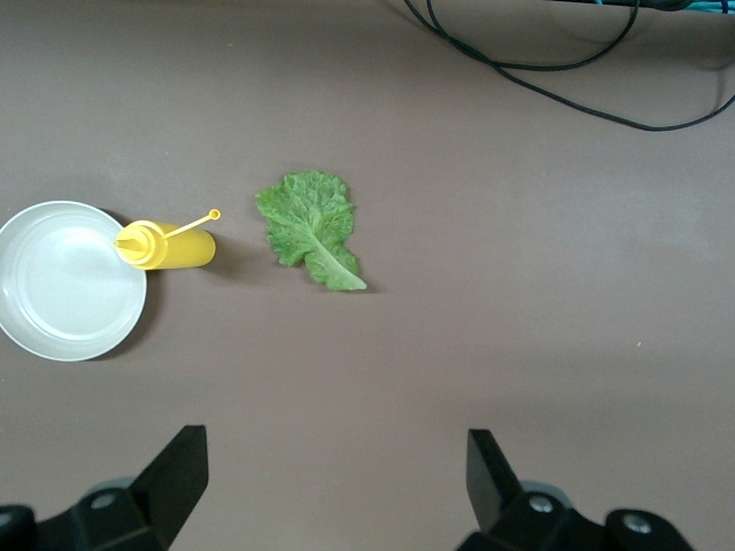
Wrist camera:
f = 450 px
Which way should the yellow squeeze bottle at x=152, y=246 slide to get farther from the centre of the photo, right or left?
left
If the gripper moved sideways into the leaf, which side of the gripper, right or left, would trail behind the contact, as the camera sees it?
right
To drag the yellow squeeze bottle at x=152, y=246 away from the leaf, should I pull it leftward in the picture?
yes
